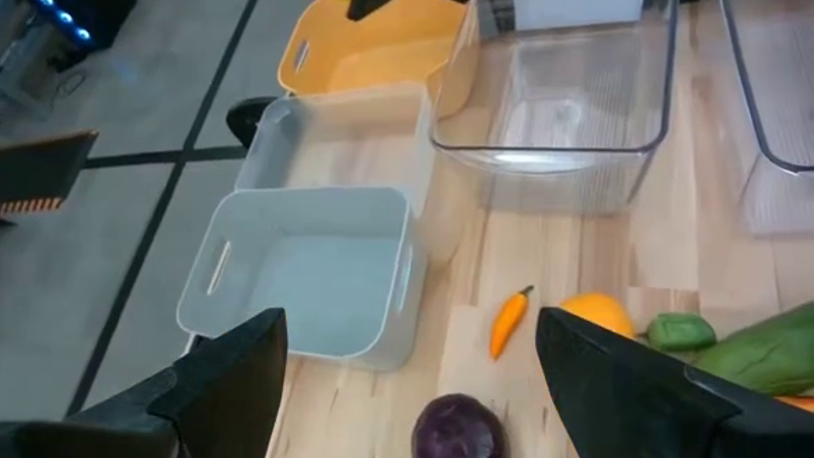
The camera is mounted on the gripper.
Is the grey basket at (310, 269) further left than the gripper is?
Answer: yes
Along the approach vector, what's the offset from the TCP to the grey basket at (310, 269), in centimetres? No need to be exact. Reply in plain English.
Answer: Moving straight along its axis, the tool tip reaches the level of the grey basket at (310, 269) after 33 centimetres.
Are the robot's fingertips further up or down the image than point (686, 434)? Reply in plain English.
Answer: The robot's fingertips are further up in the image.
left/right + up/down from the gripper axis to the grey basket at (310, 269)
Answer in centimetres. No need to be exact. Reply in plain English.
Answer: In the gripper frame, pointing the fingers straight at the grey basket at (310, 269) calls for a shift of 7 centimetres to the left and 12 centimetres down.
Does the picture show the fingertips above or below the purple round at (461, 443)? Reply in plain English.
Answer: In the picture, the fingertips are above the purple round at (461, 443).
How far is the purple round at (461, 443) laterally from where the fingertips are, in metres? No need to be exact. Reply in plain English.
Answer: Taken left-right from the claw, the purple round at (461, 443) is located 0.05 metres to the right.
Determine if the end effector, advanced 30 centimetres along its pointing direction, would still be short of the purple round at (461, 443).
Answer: no
